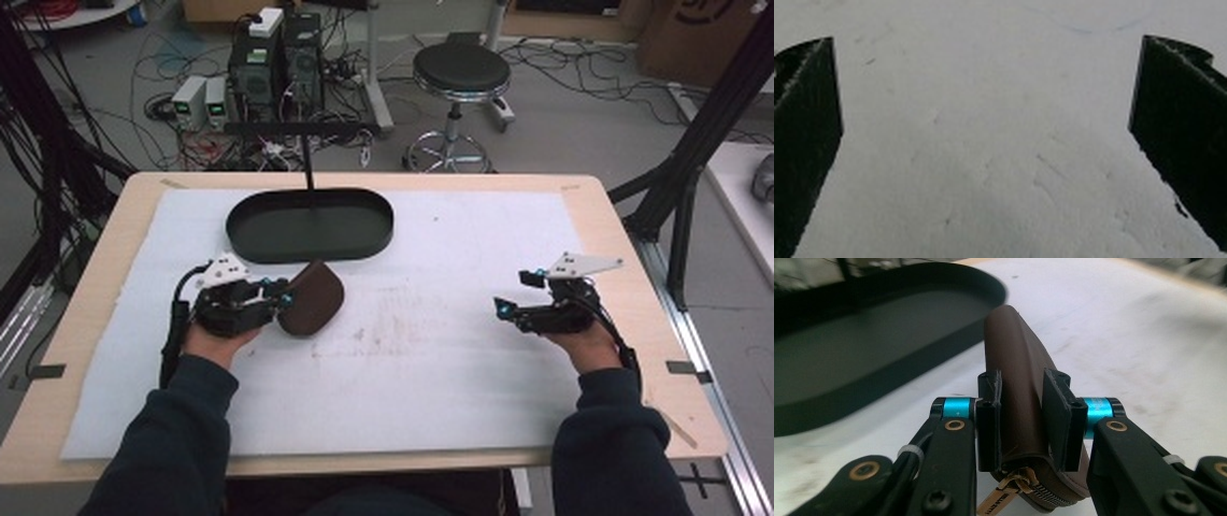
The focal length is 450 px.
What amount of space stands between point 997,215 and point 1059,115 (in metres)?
0.051

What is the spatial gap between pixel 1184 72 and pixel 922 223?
0.099 m

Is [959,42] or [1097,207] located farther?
[959,42]

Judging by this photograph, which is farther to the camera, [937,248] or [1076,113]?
[1076,113]

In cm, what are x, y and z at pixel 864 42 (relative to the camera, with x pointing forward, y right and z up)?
(19.8, -6.2, 3.9)

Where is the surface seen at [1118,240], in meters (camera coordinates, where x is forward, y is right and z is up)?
(0.163, 0.039, -0.038)

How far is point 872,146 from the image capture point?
171 millimetres

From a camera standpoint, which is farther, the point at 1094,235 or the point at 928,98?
the point at 928,98

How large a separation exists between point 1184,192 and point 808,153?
0.259 ft

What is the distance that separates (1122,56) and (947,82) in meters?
0.080

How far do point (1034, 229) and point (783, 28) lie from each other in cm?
14.4

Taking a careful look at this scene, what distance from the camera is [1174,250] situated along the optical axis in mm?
163

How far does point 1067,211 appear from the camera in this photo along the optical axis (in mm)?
167

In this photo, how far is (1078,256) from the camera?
0.158 meters

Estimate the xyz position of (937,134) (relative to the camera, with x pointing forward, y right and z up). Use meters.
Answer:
(0.177, -0.025, -0.002)

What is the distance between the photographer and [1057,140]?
182mm

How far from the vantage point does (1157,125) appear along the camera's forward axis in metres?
0.109

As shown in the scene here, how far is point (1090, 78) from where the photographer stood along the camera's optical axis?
7.90 inches

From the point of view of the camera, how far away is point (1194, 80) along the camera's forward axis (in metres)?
0.095

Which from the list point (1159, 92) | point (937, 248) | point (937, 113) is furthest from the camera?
point (937, 113)

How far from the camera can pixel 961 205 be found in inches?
6.43

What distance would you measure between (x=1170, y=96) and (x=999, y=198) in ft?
0.261

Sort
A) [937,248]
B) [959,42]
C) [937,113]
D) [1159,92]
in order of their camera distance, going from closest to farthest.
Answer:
[1159,92], [937,248], [937,113], [959,42]
